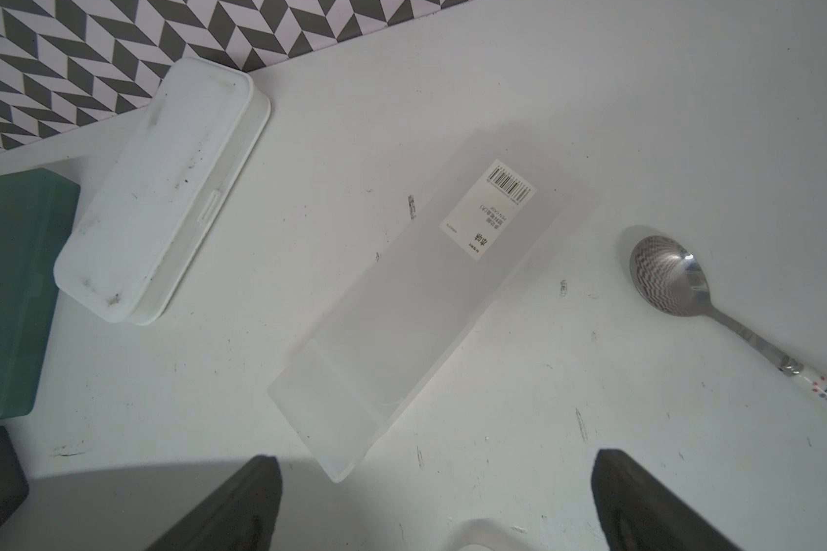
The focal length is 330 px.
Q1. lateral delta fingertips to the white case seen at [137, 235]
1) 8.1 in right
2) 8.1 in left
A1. 2

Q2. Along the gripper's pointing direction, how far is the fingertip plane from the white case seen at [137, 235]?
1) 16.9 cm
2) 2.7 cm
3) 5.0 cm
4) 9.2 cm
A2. 1

